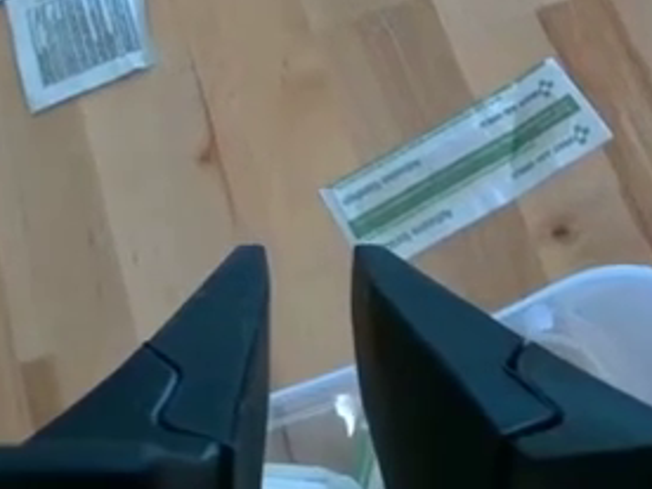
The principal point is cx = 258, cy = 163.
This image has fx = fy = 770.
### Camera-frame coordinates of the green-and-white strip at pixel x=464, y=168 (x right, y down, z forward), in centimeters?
(6.9, 0.5, 25.3)

